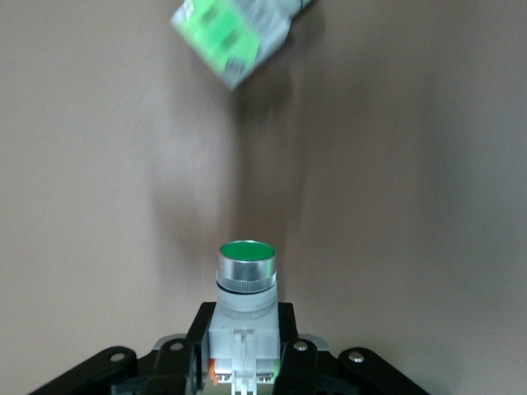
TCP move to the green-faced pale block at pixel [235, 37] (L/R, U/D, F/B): 0.2 cm left / 13.1 cm up / 2.5 cm back
